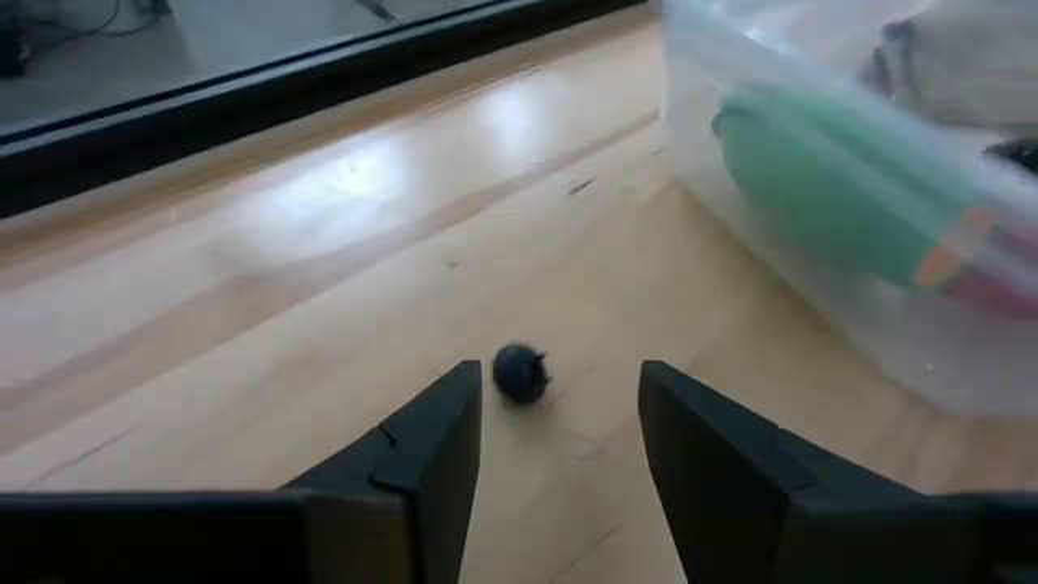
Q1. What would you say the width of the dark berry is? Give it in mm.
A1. 16mm

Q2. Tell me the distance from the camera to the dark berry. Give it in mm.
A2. 139mm

